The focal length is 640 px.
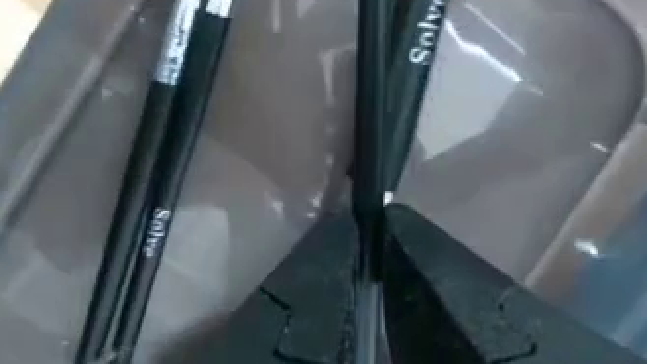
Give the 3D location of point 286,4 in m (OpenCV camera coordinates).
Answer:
(-0.008, -0.039, 0.140)

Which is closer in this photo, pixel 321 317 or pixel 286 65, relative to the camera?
pixel 321 317

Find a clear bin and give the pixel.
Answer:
(557, 58)

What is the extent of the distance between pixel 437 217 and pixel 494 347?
99mm

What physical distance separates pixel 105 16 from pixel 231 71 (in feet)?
0.096

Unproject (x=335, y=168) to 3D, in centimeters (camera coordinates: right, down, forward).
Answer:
(0.3, -0.3, 15.3)

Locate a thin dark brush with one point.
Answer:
(368, 38)

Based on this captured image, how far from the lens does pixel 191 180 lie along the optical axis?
148 millimetres

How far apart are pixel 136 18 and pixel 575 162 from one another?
0.373 feet

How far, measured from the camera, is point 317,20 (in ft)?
0.466

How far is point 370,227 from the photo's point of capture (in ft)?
0.345

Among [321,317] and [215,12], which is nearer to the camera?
[321,317]

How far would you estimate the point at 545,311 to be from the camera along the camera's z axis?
0.236 feet

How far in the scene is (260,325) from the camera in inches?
2.68

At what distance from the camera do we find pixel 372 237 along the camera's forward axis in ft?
0.345

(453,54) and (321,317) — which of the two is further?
(453,54)

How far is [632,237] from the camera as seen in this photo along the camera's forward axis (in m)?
0.173

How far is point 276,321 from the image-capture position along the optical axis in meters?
0.069

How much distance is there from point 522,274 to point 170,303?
0.299 feet
